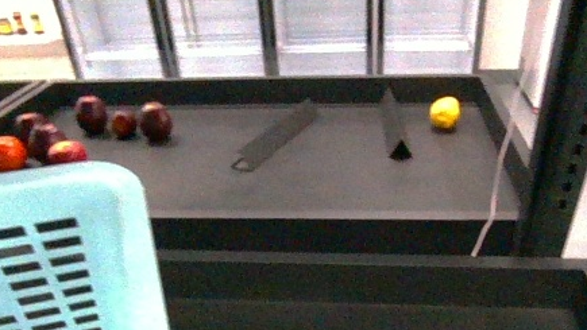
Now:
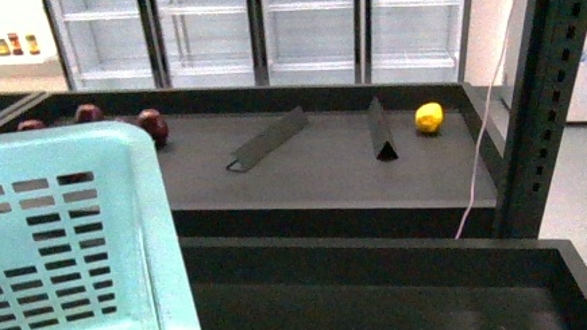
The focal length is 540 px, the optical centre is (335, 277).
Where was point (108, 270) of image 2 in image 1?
[96, 317]
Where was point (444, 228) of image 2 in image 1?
[462, 240]
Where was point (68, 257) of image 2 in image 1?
[50, 306]
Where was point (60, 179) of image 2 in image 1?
[38, 227]
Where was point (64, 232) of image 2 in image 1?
[45, 280]
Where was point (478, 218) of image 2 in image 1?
[498, 229]
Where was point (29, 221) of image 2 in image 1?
[5, 271]
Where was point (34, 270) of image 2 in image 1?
[13, 319]
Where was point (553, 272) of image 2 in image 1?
[578, 294]
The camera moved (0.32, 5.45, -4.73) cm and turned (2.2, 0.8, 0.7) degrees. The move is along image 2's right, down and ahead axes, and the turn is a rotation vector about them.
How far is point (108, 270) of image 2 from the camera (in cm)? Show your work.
Same point in image 1: (96, 317)
Lens distortion: small
Without the rotation = (96, 317) rotated by (-2.2, -0.8, -0.7) degrees = (87, 341)
Parallax in y = 341 - 270 = 71 px
Pixels from centre = 341 - 277 = 64 px
Depth = (focal length * move down - pixels from centre * move ahead) / parallax = (540 * 5.45 - 64 * (-4.73)) / 71 = (2943 - (-302.72)) / 71 = 3245.72 / 71 = 45.7 cm
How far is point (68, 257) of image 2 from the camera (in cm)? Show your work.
Same point in image 1: (50, 306)
Lens distortion: small
Without the rotation = (50, 306) rotated by (-2.2, -0.8, -0.7) degrees = (40, 331)
Parallax in y = 331 - 257 = 74 px
Pixels from centre = 331 - 277 = 54 px
Depth = (focal length * move down - pixels from centre * move ahead) / parallax = (540 * 5.45 - 54 * (-4.73)) / 74 = (2943 - (-255.42)) / 74 = 3198.42 / 74 = 43.2 cm
